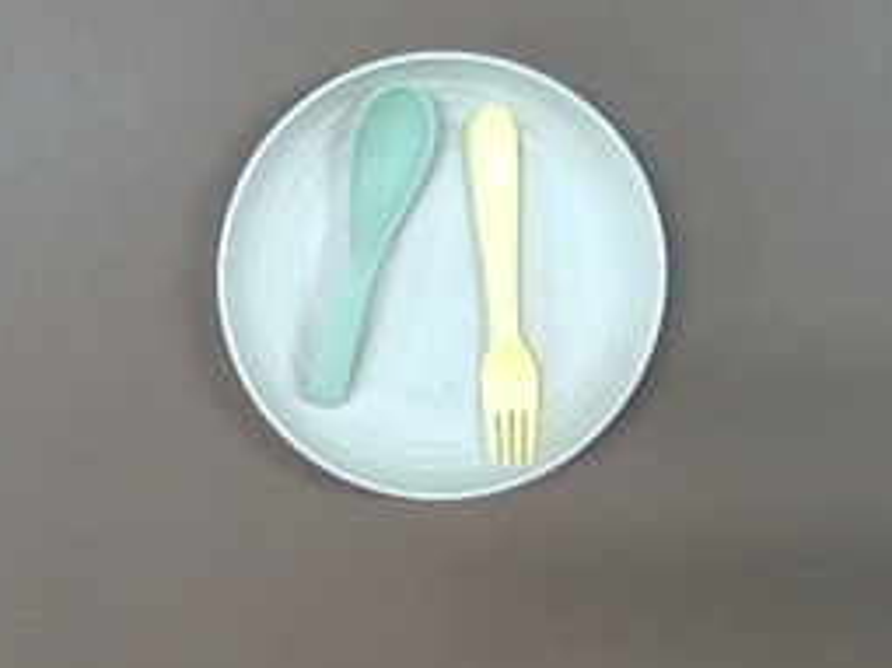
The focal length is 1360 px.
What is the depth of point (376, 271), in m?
0.627
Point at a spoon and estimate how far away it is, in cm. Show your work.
Position in the image: (390, 155)
Edges: (329, 402), (407, 90)
Span in pixels = sqrt((407 - 329)^2 + (402 - 90)^2) = 322 px
Physical span ≈ 14.6 cm
Depth = focal length * physical span / span in pixels = 1360 * 14.6 / 322 = 61.7 cm
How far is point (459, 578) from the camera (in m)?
0.648
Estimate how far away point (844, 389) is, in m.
0.628
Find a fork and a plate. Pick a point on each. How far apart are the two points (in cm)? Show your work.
Fork: pixel (491, 138), depth ≈ 61.0 cm
Plate: pixel (592, 267), depth ≈ 62.2 cm
Gap in the image plane ≈ 7.5 cm
Depth gap = 62.2 - 61.0 = 1.2 cm
Distance = sqrt(gap in the image plane^2 + depth gap^2) = sqrt(7.5^2 + 1.2^2) = 7.6 cm
